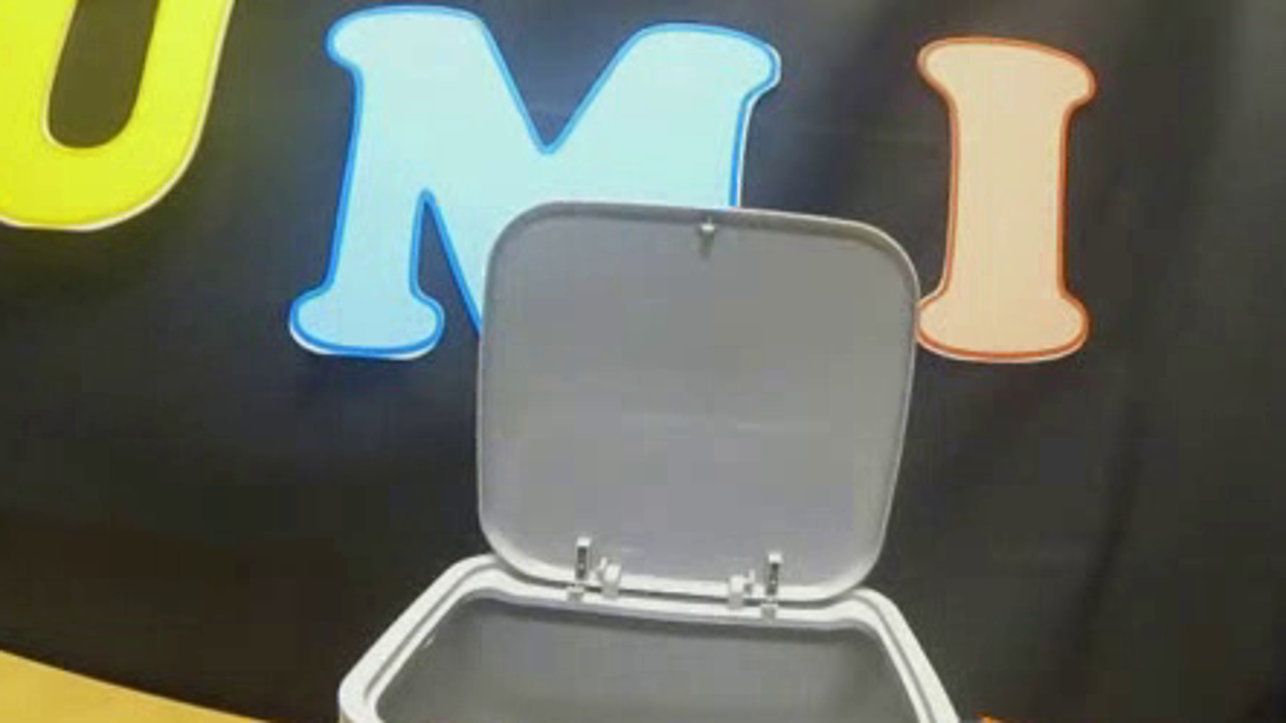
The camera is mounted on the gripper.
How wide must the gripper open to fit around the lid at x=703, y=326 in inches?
I'd estimate 7.3 inches.

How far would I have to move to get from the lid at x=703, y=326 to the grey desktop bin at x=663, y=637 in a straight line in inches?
Roughly 6.4 inches.

